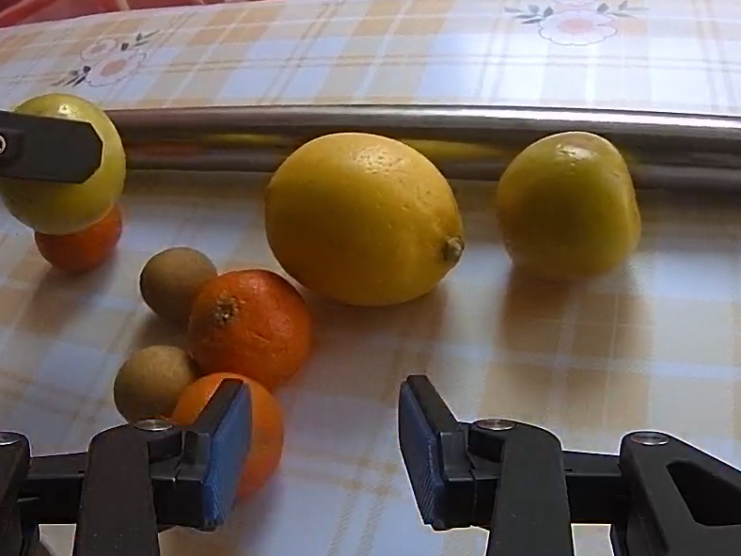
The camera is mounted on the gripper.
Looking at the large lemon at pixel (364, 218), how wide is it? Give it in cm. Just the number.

5.9

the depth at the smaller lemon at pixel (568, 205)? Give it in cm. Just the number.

19.4

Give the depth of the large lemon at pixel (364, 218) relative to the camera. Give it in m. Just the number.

0.201

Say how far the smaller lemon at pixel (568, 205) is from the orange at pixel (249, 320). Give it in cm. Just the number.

9.8

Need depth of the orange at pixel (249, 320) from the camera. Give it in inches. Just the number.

8.0

